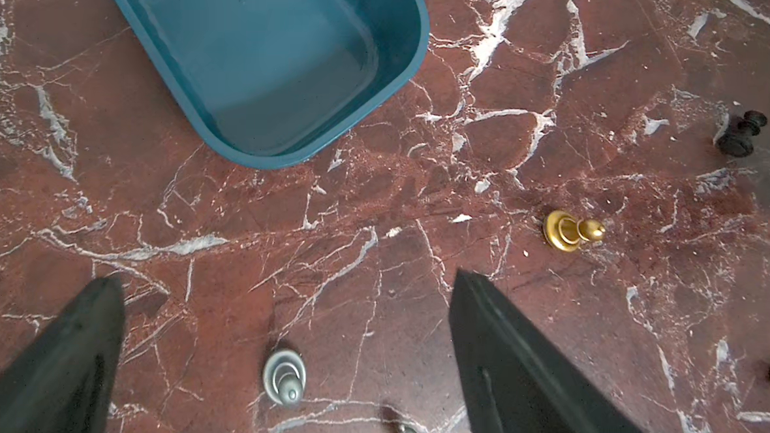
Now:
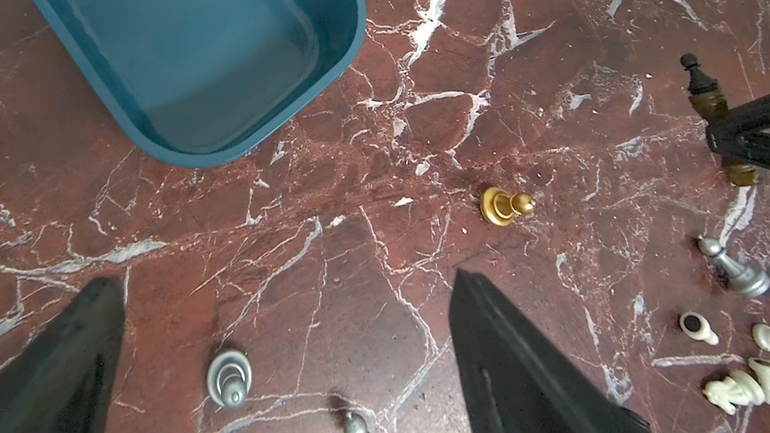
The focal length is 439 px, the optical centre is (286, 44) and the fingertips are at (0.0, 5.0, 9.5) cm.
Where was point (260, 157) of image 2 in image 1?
[318, 164]
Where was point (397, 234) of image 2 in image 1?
[454, 251]
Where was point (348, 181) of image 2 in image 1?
[405, 193]
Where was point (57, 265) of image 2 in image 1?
[128, 252]
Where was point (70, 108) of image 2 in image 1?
[143, 106]
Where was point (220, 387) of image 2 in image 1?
[276, 384]
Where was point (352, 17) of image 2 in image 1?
[414, 30]
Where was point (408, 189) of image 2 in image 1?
[466, 206]
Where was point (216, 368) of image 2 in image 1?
[272, 365]
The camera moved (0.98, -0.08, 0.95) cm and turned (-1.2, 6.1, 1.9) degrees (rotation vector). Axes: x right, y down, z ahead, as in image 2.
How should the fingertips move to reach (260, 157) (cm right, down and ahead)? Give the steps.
Match in image 1: (318, 164)
Lens distortion: small
With the camera's turn undone = (318, 164) rotated by (1.2, -6.1, -1.9) degrees = (275, 154)
Disparity in x = 275 − 260 = 15 px
Pixels from centre = 275 − 286 = -11 px
Depth = (focal length × move right − pixels from centre × move ahead) ÷ disparity = (439 × 0.98 − (-11) × 0.95) ÷ 15 = (430.22 − (-10.45)) ÷ 15 = 440.67 ÷ 15 = 29.4 cm
Right of the camera ≈ -1.8 cm
Down from the camera ≈ 7.1 cm
Offset = (right, down, depth) − fingertips = (-1.8, 7.1, 29.4) − (0.0, 5.0, 9.5) = (-1.8, 2.1, 19.9) cm
Is that point where the fingertips would close? no
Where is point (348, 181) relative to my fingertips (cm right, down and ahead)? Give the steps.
Match in image 1: (405, 193)
Lens distortion: small
With the camera's turn undone = (405, 193) rotated by (1.2, -6.1, -1.9) degrees = (360, 176)
Disparity in x = 360 − 348 = 12 px
Pixels from centre = 360 − 286 = 74 px
Depth = (focal length × move right − pixels from centre × move ahead) ÷ disparity = (439 × 0.98 − 74 × 0.95) ÷ 12 = (430.22 − 70.3) ÷ 12 = 359.92 ÷ 12 = 30.0 cm
Right of the camera ≈ 4.3 cm
Down from the camera ≈ 8.7 cm
Offset = (right, down, depth) − fingertips = (4.3, 8.7, 30.0) − (0.0, 5.0, 9.5) = (4.3, 3.7, 20.5) cm
Is that point where the fingertips would close? no
